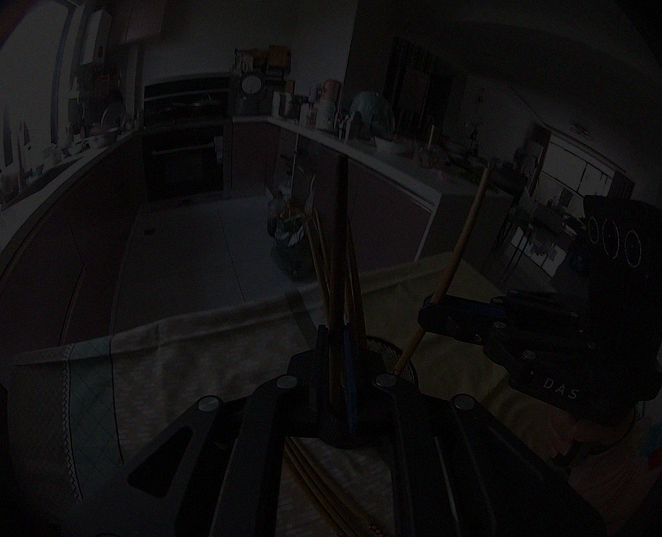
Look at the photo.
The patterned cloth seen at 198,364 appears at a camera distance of 26 cm.
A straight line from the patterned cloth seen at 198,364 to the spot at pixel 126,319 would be 125 cm long.
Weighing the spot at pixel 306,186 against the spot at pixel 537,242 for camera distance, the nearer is the spot at pixel 306,186.
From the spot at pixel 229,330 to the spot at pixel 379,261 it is 80 cm.
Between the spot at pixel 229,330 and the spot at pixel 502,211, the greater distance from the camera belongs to the spot at pixel 502,211.
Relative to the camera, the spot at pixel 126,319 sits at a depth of 103 cm.
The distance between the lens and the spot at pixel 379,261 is 103 cm.
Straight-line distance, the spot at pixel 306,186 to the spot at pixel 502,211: 124 cm.
